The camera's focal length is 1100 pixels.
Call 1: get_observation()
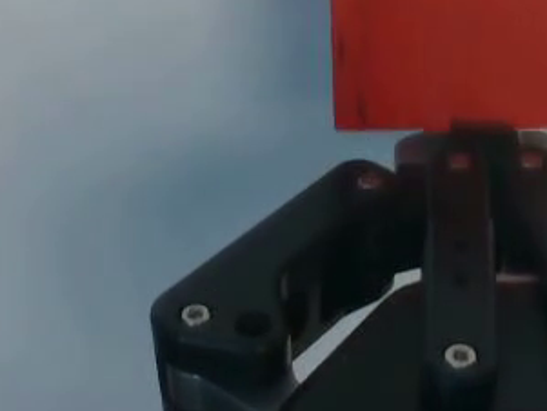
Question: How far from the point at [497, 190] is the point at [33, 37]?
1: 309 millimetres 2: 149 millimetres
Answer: 2

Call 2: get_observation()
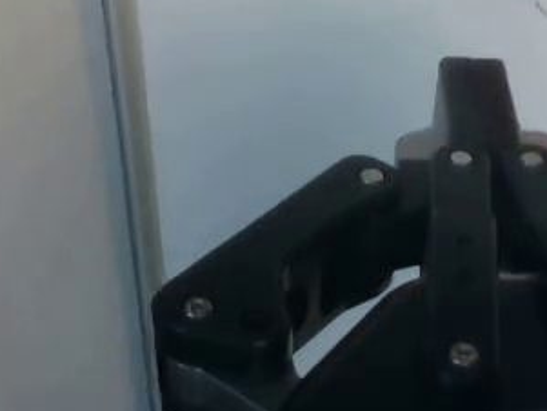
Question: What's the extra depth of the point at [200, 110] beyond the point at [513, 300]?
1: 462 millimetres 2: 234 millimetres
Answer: 2

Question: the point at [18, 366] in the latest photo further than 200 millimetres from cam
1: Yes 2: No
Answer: 1

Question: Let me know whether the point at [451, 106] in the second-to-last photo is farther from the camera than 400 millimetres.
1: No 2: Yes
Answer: 1

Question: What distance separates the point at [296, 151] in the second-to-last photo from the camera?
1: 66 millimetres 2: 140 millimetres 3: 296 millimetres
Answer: 3

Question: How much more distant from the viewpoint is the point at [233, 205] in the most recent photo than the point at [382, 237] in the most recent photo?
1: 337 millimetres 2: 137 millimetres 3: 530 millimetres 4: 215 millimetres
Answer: 4

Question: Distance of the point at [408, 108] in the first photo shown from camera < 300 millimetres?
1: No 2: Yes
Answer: 2

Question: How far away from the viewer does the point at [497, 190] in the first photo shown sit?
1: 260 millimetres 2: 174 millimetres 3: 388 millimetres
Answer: 2

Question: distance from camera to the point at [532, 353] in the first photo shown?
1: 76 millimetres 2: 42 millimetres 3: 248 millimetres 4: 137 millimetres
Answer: 4

